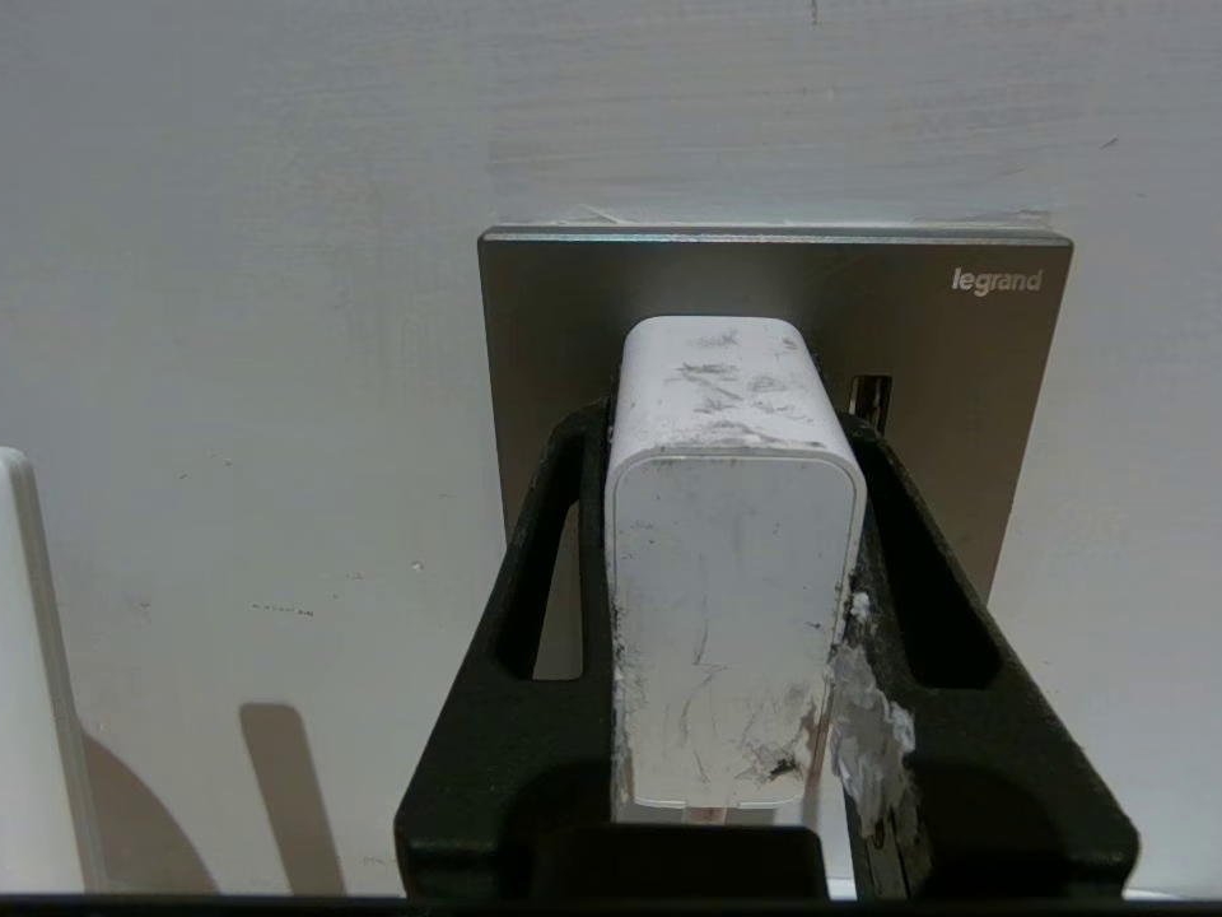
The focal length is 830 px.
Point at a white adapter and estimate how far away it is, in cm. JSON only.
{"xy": [733, 562], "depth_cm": 10.1}
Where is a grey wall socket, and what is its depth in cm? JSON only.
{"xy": [971, 383], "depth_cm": 13.1}
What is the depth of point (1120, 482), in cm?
14.6
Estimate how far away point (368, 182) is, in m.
0.130
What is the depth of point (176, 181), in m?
0.132
